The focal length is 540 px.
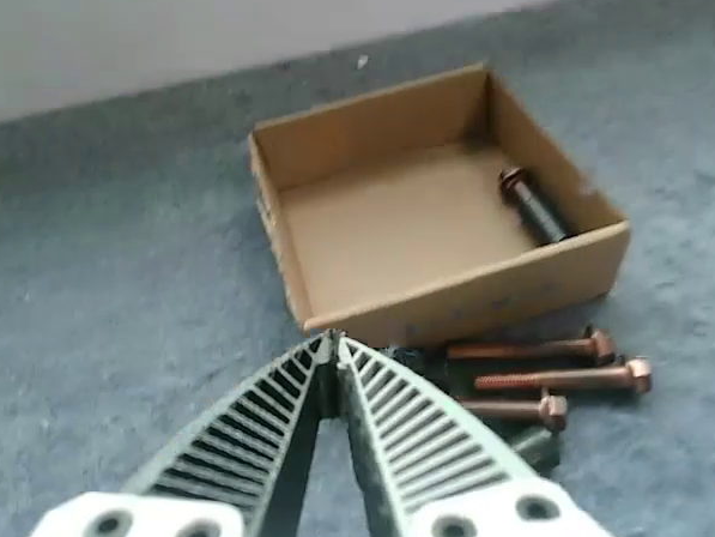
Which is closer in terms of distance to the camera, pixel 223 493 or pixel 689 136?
pixel 223 493

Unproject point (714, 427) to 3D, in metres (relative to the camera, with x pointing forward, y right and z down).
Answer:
(0.223, 0.148, 0.066)

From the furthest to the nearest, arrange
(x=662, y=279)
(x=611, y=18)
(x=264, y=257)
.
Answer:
1. (x=611, y=18)
2. (x=264, y=257)
3. (x=662, y=279)

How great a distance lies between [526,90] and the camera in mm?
388

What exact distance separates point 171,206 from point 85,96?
0.17m

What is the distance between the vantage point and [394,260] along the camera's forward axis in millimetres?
307

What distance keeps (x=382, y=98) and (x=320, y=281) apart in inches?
4.58

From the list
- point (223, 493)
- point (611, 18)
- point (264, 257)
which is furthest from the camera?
point (611, 18)

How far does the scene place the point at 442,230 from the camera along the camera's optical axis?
0.32 m

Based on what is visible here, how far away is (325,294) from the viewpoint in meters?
0.30

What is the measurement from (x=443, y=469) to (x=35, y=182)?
43.1 centimetres

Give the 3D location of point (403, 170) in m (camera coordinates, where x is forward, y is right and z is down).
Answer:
(0.352, 0.030, -0.064)

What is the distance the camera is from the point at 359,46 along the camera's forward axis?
0.46 m

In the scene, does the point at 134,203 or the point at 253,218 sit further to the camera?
the point at 134,203

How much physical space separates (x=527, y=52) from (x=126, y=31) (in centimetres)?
31.5

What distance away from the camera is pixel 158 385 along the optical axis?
11.20 inches

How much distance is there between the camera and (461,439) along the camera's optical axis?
94mm

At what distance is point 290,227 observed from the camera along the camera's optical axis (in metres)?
0.34

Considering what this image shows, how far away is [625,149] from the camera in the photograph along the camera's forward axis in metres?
0.33

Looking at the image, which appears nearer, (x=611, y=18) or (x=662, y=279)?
(x=662, y=279)

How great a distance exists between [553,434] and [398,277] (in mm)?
113

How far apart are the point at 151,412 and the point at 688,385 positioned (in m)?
0.25

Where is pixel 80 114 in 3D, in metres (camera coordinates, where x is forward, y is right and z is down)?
(0.467, -0.236, -0.132)
